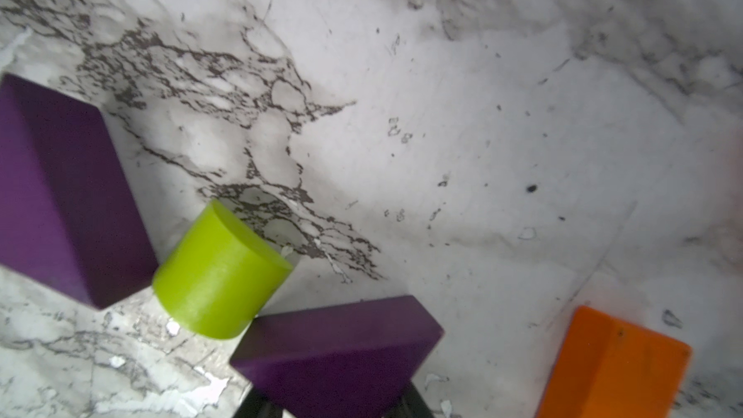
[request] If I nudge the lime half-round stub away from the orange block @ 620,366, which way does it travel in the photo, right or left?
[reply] left
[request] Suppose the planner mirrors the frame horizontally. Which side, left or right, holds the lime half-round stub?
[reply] right
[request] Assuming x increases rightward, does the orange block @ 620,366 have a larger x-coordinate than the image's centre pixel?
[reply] yes
